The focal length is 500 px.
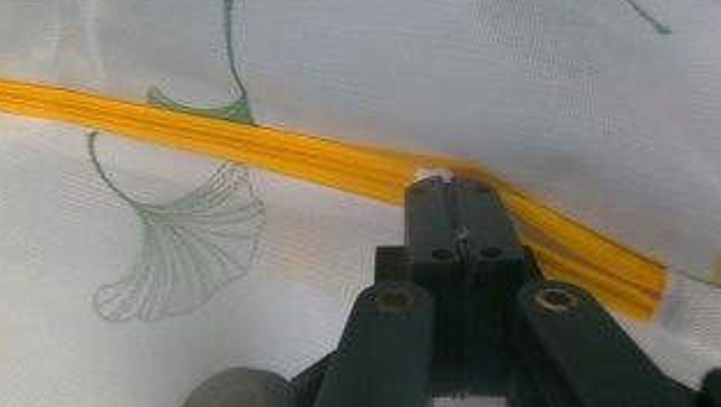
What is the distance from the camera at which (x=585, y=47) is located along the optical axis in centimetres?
9.7

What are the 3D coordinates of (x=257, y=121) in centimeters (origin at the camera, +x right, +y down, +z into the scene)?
(-3.2, -2.6, 16.0)

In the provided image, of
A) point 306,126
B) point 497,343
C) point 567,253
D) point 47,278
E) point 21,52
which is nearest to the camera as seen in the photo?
point 497,343

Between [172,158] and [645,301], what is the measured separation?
146 millimetres

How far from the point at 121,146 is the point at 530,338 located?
159mm

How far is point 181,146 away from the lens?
6.75 inches

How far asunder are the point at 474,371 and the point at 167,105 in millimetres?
137

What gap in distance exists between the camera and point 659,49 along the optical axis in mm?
106

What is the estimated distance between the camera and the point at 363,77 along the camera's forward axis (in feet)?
0.40

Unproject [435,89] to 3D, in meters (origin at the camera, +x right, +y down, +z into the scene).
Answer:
(0.017, -0.026, 0.112)

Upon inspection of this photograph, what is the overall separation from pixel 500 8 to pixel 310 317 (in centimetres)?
8.9

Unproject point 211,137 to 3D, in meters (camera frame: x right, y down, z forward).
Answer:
(-0.048, -0.022, 0.167)

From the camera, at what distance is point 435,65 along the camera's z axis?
11.0 cm

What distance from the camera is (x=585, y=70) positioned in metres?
0.10

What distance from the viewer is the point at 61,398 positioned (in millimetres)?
161

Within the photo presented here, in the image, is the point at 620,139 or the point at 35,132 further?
the point at 35,132

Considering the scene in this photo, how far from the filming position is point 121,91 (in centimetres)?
18.0

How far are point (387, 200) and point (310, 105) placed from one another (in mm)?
34

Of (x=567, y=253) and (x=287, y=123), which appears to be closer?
(x=567, y=253)

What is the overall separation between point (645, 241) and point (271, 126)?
0.11 metres

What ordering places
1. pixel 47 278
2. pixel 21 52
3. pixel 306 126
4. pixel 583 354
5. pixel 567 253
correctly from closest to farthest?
pixel 583 354 → pixel 567 253 → pixel 306 126 → pixel 47 278 → pixel 21 52

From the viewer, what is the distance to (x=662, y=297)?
96mm

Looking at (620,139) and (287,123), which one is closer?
(620,139)
